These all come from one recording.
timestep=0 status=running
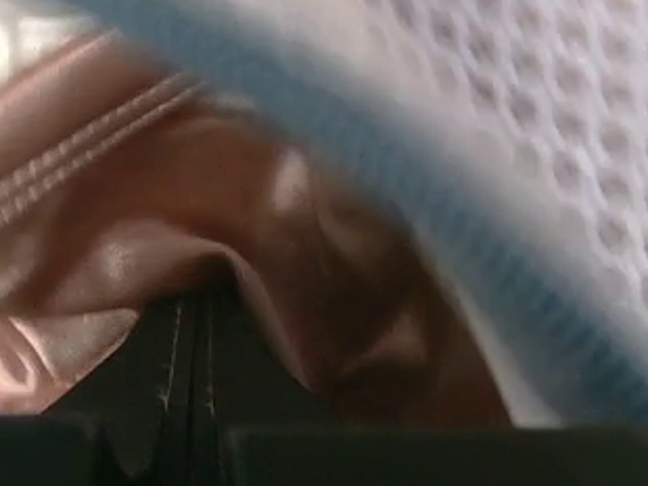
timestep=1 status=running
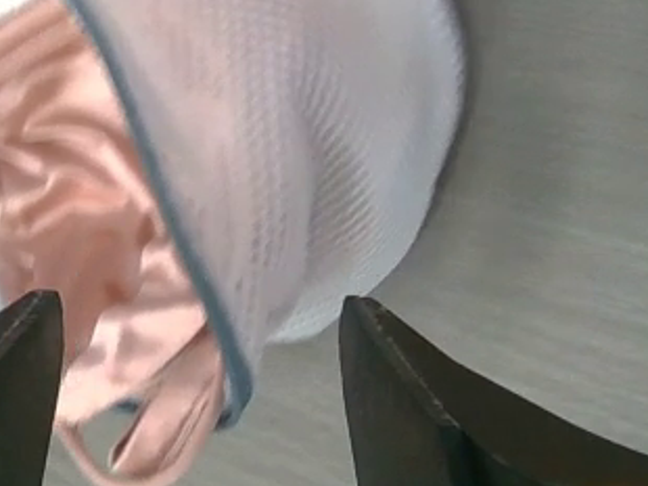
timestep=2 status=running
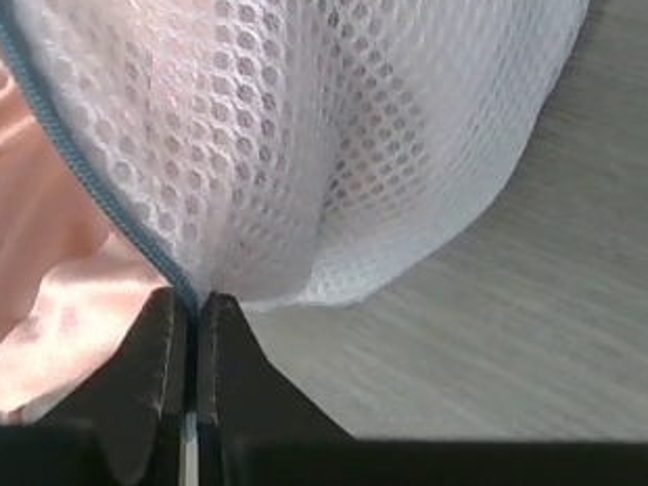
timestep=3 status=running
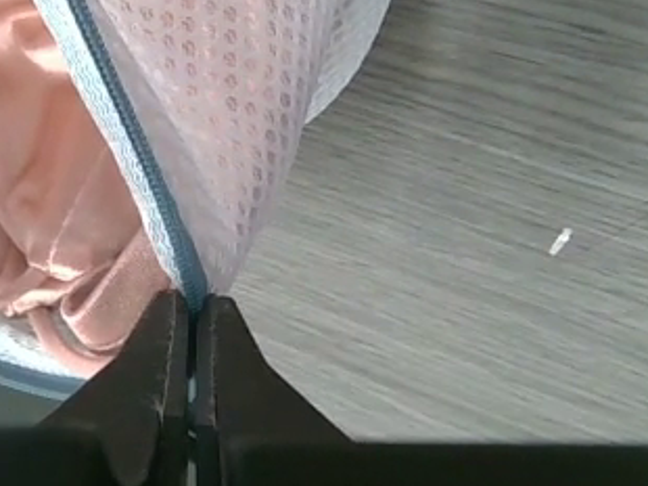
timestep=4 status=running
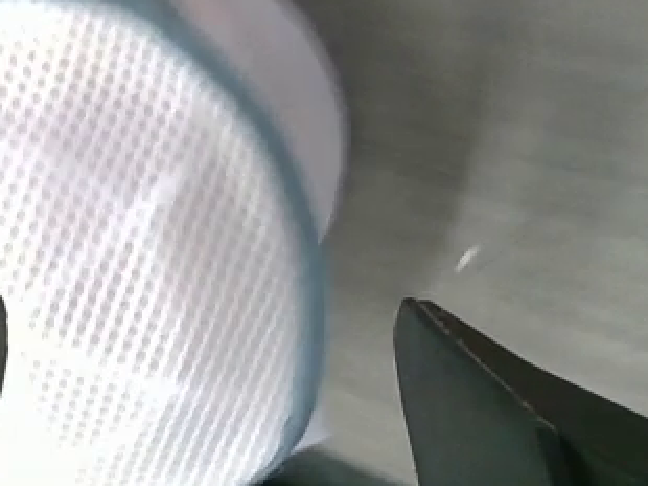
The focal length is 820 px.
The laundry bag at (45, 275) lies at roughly 7 in from the camera.
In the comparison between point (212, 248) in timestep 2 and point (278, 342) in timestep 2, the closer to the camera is point (212, 248) in timestep 2.
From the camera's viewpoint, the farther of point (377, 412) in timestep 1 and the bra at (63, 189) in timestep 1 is the bra at (63, 189) in timestep 1.
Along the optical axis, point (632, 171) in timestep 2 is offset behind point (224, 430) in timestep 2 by 5 in.
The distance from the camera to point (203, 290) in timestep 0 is 5 in.
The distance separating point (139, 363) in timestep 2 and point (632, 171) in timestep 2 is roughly 6 in.
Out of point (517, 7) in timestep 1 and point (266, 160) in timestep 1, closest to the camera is point (266, 160) in timestep 1.
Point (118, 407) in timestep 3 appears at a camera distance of 3 in.
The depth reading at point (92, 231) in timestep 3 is 7 in.
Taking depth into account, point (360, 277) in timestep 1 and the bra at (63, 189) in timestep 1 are 4 in apart.
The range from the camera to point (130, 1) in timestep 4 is 7 in.
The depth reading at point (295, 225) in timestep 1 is 8 in.
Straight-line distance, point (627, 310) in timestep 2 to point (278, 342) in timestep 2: 4 in.
